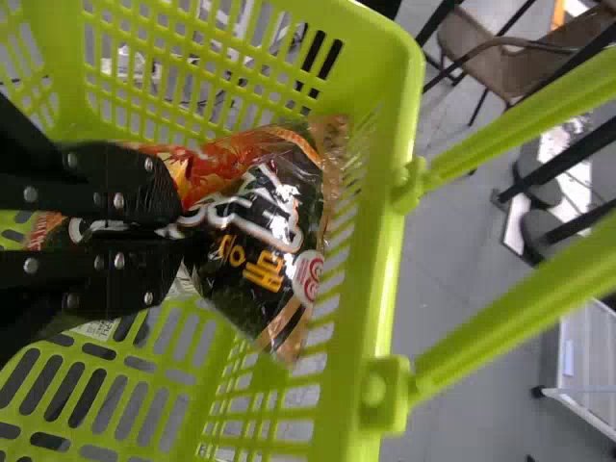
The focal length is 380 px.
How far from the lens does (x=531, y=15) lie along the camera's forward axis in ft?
9.579

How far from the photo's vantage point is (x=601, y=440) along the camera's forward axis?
4.478 ft

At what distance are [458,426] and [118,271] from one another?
4.365ft

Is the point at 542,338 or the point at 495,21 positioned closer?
the point at 542,338

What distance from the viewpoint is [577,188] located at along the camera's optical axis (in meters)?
2.117

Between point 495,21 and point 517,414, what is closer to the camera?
point 517,414

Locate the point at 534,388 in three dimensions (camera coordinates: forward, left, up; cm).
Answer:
(136.4, -80.7, -58.1)

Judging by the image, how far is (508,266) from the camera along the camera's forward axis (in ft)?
5.308

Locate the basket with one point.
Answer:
(385, 289)

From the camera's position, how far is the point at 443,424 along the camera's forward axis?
1166 millimetres

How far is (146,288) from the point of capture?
139mm

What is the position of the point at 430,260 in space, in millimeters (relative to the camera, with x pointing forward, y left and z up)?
(1467, -458, -123)

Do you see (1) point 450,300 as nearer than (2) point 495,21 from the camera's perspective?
Yes

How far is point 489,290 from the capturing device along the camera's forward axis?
150.7 cm

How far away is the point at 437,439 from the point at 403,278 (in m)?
0.518

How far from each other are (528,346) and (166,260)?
1634 millimetres

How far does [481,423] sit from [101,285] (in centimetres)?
140.6

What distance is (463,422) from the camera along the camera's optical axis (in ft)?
3.926
